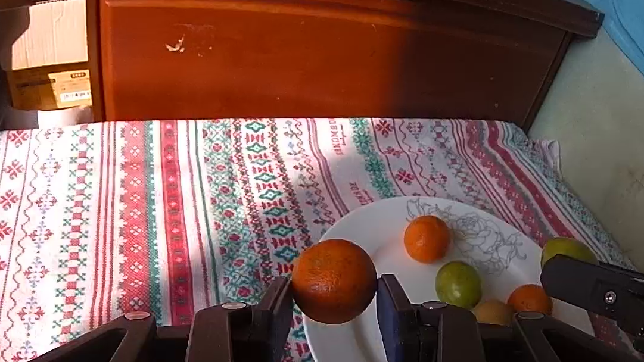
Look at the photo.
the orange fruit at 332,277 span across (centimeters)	3
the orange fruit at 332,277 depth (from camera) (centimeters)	14
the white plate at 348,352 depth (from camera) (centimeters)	23
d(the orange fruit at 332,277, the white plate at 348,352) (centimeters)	11
